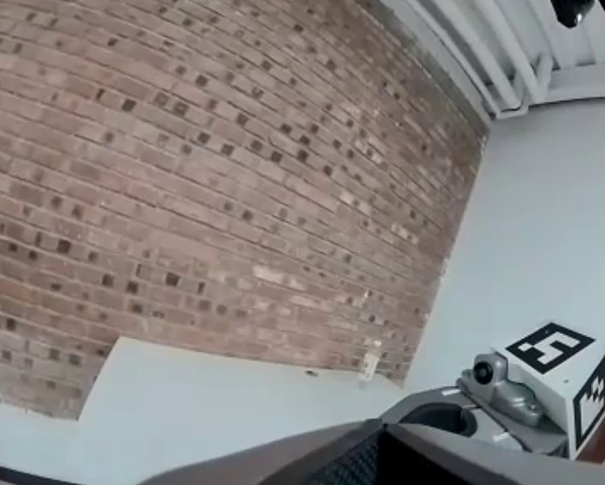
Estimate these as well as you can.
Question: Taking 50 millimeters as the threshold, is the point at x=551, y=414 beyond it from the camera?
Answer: yes

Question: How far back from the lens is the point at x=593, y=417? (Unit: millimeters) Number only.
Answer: 70

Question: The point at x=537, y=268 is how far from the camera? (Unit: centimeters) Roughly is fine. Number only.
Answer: 93

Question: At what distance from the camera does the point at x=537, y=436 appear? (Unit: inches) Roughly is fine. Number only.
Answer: 3

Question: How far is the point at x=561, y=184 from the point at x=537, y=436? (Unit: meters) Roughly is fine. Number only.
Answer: 1.59

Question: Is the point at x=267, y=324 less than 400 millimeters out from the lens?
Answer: no

